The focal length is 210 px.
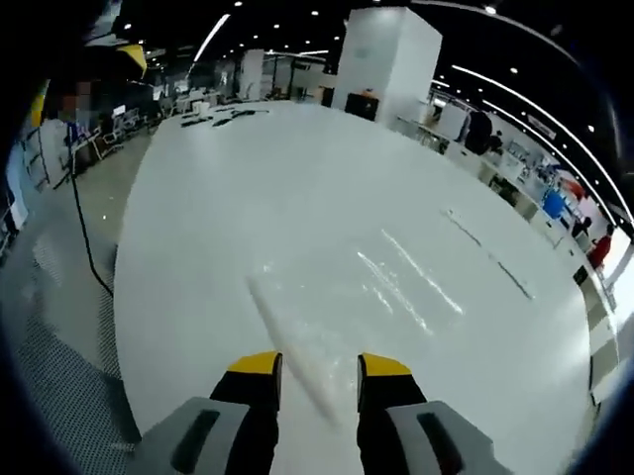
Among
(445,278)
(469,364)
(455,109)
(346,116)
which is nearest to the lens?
(469,364)

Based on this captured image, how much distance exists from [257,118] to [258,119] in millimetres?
28

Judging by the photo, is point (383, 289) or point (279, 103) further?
point (279, 103)

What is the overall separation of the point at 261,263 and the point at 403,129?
128.55 inches

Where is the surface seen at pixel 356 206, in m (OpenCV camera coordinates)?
(0.064, -0.081, 0.340)

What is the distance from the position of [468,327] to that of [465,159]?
2.30 m

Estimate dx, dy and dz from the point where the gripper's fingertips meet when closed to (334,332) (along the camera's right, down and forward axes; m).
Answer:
(0.004, 0.019, 0.061)

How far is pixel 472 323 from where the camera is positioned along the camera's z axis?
20.8 centimetres

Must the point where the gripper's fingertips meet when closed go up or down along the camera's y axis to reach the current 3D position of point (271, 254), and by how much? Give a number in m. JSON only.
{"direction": "up", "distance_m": 0.055}

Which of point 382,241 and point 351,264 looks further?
point 382,241

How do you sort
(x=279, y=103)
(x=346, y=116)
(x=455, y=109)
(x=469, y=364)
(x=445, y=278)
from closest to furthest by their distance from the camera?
(x=469, y=364) < (x=445, y=278) < (x=346, y=116) < (x=279, y=103) < (x=455, y=109)

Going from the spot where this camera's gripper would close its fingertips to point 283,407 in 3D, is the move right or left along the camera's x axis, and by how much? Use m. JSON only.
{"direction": "left", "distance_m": 0.039}

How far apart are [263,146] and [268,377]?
548 mm

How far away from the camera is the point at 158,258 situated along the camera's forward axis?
211mm

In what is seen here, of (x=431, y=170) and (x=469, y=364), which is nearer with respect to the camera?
(x=469, y=364)

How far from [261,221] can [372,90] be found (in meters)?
2.93

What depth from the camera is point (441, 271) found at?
264 mm

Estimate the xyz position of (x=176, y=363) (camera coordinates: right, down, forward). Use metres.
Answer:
(-0.128, 0.099, 0.139)

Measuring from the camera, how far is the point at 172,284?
0.633ft

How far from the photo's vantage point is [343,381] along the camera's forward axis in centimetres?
15.7

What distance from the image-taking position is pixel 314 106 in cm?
121.2

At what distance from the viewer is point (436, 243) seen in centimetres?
30.6

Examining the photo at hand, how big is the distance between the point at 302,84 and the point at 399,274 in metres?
6.75

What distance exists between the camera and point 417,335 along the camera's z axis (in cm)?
19.3

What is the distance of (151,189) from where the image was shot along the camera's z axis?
0.31 meters

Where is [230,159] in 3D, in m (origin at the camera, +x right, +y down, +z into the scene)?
(-0.202, -0.219, 0.418)

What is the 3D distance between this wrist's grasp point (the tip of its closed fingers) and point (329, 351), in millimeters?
58
